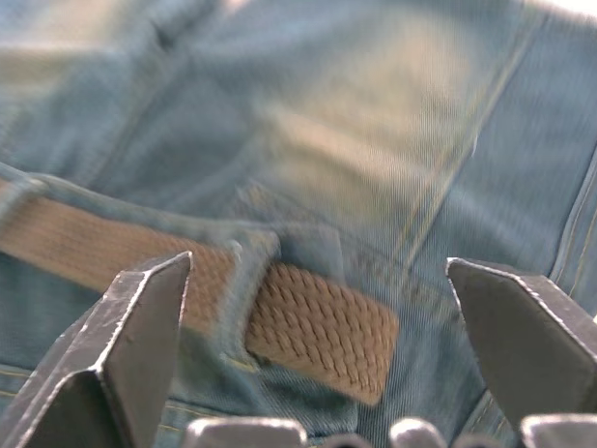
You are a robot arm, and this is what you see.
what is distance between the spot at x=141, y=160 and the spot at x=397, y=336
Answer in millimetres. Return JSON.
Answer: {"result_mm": 162}
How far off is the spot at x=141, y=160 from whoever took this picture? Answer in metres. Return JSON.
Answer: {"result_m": 0.211}
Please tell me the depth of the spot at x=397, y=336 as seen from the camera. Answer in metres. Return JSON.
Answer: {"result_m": 0.158}
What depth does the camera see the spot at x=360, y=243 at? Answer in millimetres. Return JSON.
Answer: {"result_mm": 179}
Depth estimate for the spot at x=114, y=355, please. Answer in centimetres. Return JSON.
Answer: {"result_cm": 6.0}
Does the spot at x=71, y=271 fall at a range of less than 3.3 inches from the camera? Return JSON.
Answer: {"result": false}
